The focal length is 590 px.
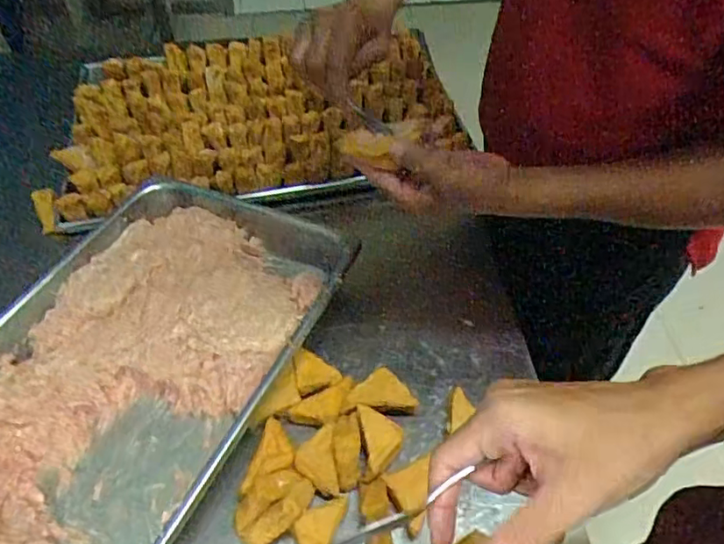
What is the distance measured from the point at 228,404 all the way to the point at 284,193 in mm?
366

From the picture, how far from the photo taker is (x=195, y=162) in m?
0.921

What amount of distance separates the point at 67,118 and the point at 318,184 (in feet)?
1.413

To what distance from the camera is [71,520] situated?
1.925 ft

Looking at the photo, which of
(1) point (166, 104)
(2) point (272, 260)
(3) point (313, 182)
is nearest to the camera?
(2) point (272, 260)

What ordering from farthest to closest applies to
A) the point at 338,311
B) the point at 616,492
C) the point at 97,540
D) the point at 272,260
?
the point at 272,260 → the point at 338,311 → the point at 97,540 → the point at 616,492

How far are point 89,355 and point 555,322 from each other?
0.615 metres

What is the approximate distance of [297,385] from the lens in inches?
25.86

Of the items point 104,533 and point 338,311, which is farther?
point 338,311

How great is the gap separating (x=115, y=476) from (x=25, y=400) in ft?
0.437

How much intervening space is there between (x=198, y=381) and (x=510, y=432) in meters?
0.424

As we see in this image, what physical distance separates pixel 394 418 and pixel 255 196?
1.353ft

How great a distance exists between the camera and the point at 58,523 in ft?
1.916

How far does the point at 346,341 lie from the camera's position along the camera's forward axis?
72.4 centimetres

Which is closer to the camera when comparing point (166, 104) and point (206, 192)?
point (206, 192)

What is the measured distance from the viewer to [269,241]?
32.71 inches

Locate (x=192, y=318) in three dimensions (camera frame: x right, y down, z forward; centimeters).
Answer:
(-20.1, 5.6, 70.5)

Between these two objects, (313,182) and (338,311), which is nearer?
(338,311)

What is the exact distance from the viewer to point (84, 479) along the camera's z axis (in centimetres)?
61.7

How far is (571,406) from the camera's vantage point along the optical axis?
12.94 inches

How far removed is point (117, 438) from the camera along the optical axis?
2.137 feet

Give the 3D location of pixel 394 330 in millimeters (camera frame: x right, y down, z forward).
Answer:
(42, 74, 752)

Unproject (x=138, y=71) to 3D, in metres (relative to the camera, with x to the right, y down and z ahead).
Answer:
(-0.404, -0.362, 1.076)
